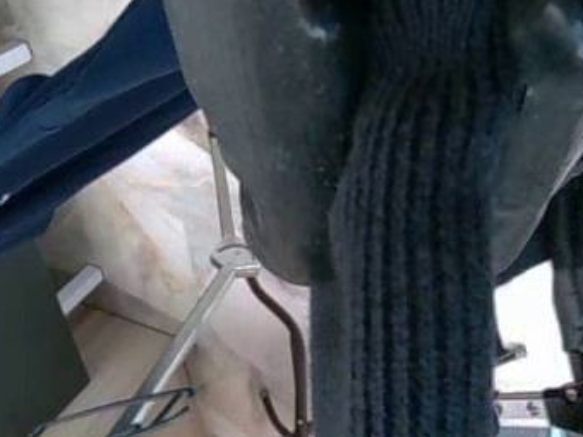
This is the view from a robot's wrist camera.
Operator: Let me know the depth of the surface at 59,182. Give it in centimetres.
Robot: 58.2 cm
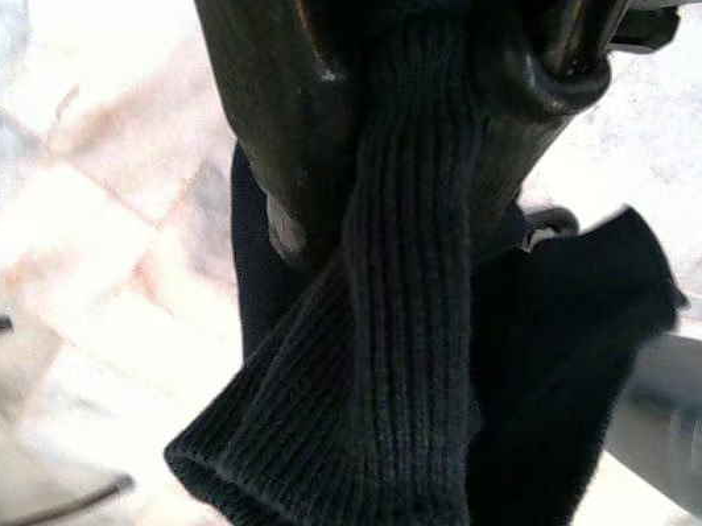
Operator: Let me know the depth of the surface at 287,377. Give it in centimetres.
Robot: 6.4 cm
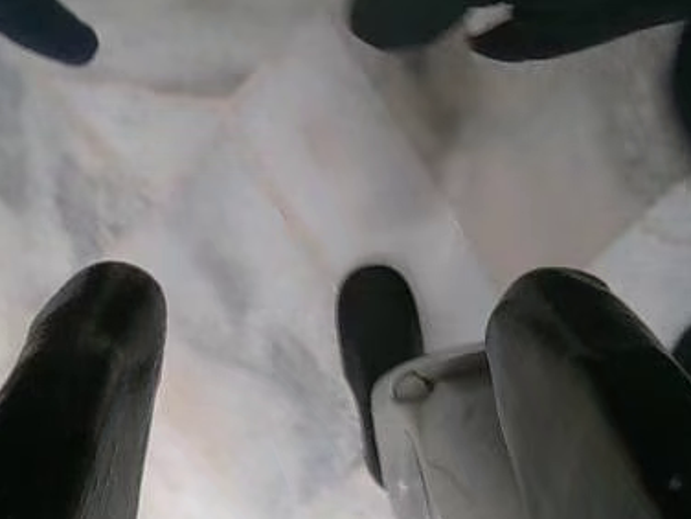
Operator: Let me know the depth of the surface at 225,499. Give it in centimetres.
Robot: 62.6 cm
